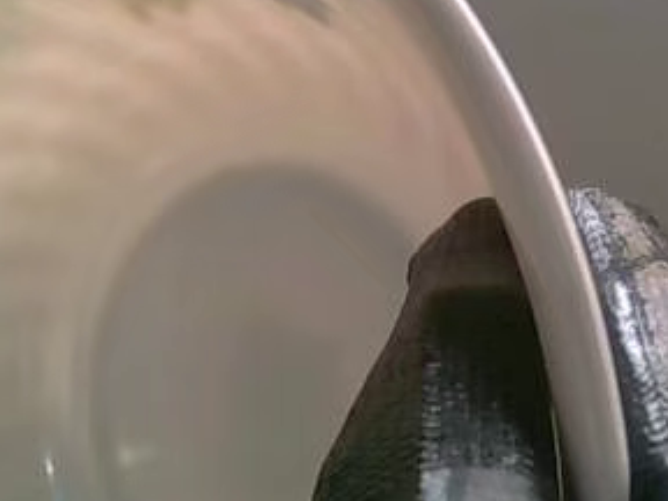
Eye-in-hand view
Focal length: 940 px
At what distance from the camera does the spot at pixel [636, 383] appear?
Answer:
approx. 62 millimeters
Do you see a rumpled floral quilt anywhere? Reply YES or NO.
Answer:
NO
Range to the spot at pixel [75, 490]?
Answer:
approx. 163 millimeters
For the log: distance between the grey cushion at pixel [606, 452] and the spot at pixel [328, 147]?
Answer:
can't see any grey cushion
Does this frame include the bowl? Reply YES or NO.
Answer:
YES
